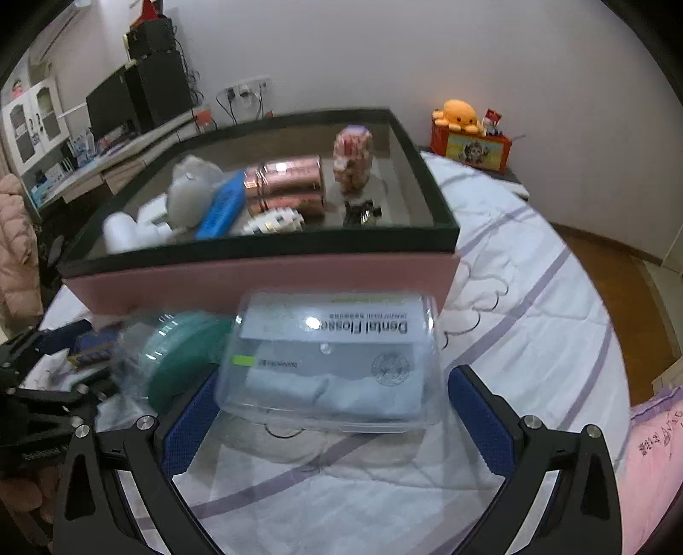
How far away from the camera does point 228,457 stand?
0.319 ft

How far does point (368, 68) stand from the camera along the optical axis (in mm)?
817

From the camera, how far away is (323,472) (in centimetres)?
9.2

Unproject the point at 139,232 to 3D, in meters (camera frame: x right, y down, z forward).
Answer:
(-0.138, -0.043, 0.143)

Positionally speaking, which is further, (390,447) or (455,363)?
(455,363)

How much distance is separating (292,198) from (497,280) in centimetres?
14.5

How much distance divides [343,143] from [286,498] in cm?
22.9

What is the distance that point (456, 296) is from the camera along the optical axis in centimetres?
14.1

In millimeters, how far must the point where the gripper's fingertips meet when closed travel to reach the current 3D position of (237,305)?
61

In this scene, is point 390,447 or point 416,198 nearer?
point 390,447

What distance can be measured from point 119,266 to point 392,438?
0.170 metres

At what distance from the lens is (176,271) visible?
0.113 meters

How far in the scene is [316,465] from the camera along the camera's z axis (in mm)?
94

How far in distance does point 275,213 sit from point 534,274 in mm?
180

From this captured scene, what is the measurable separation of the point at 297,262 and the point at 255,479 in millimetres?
98

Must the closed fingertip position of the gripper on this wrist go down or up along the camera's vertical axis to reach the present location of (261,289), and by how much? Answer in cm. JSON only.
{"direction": "up", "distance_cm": 3.8}

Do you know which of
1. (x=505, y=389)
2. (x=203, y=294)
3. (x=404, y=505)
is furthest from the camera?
(x=203, y=294)

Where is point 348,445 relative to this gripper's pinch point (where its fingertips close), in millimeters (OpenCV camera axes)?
(4, 29, -30)

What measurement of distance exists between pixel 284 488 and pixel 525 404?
0.390ft

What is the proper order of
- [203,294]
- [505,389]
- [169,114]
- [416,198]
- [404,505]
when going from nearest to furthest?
[404,505] < [505,389] < [203,294] < [416,198] < [169,114]

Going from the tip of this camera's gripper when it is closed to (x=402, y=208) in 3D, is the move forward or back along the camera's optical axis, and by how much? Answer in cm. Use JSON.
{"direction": "forward", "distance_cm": 6.5}

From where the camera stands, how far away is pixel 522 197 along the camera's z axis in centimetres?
79.5

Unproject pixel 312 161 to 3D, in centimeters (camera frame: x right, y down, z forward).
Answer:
(-1.6, -9.0, 16.4)

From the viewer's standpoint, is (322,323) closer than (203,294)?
Yes

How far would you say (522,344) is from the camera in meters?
0.116

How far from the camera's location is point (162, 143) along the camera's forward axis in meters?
0.780

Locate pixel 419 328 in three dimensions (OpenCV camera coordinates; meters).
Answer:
(0.033, 0.014, 0.099)
